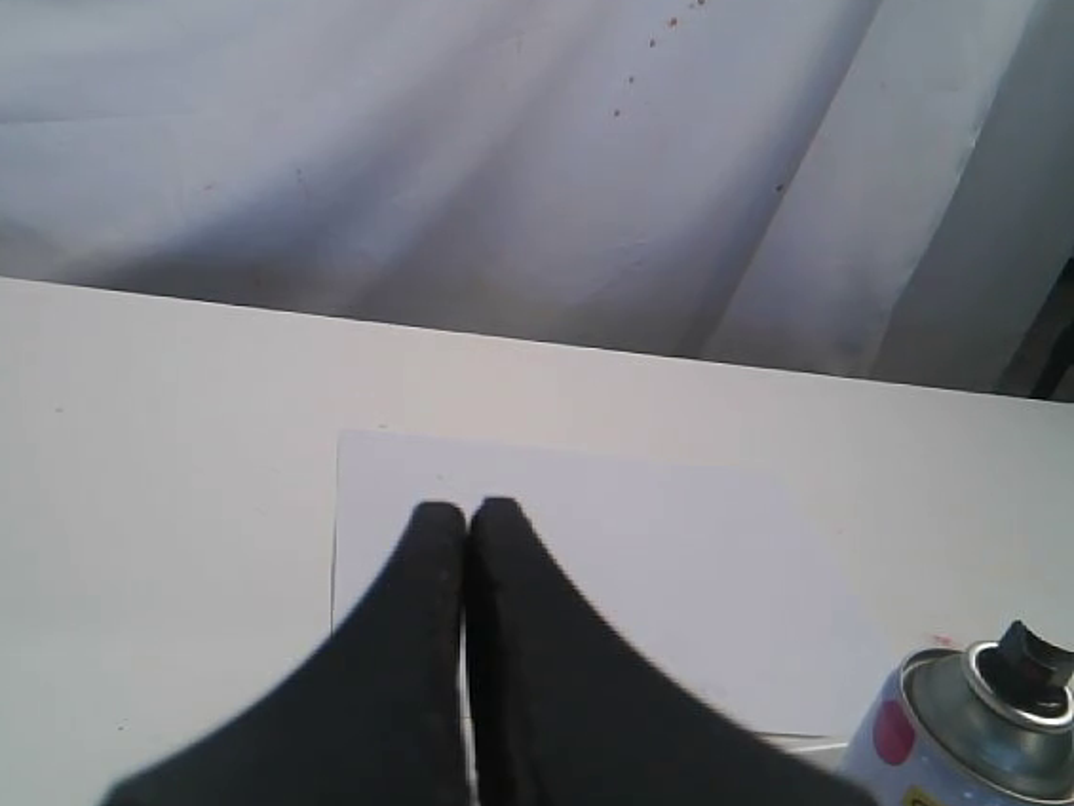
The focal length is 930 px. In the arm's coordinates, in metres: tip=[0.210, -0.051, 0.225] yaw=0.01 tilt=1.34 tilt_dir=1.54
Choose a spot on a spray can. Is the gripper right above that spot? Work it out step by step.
Spray can: pixel (962, 749)
Where the gripper would land: below the picture
Gap right in the picture: about 0.185 m
Gap up in the picture: about 0.094 m
Picture right, in the arm's axes = (cos(yaw), sin(yaw)) = (cos(0.01), sin(0.01)) = (1.000, 0.010)
Picture up, in the arm's axes = (-sin(yaw), cos(yaw)) = (-0.010, 1.000)
Move = gap right * picture right + gap up * picture up = 0.185 * (1.000, 0.010) + 0.094 * (-0.010, 1.000) = (0.184, 0.096) m
New position = tip + move = (0.210, -0.051) + (0.184, 0.096) = (0.394, 0.045) m
Length of the move = sqrt(0.184^2 + 0.096^2) = 0.208 m
Lined up (within 0.02 m)? 0.208 >= 0.02, so no
